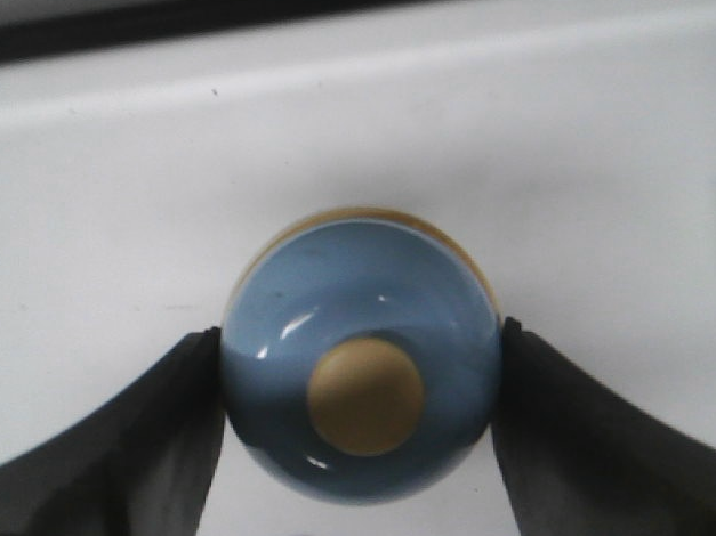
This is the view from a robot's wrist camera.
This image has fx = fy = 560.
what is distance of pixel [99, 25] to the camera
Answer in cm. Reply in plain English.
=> In this image, the depth of pixel [99, 25] is roughly 20 cm.
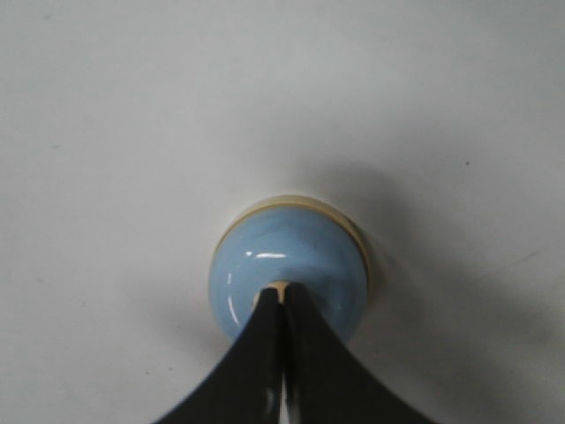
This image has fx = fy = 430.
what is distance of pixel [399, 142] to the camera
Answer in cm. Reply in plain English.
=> In this image, the depth of pixel [399, 142] is roughly 17 cm.
